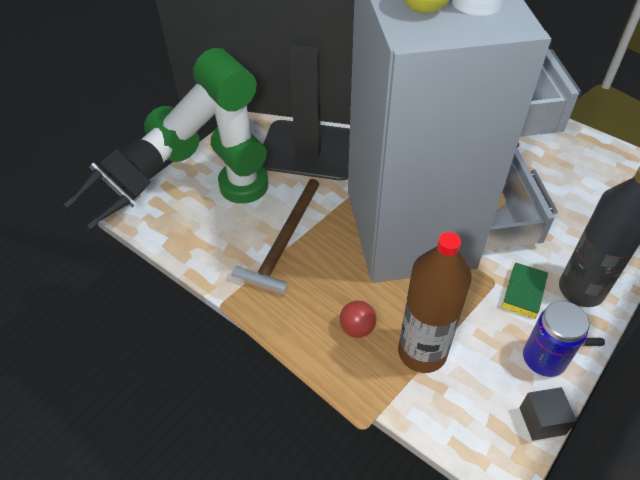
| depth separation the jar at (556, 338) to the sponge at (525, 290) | 17 cm. |
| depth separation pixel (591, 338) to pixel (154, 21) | 219 cm. |
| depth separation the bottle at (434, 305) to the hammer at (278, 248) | 31 cm. |
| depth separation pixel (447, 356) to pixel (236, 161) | 16 cm. |
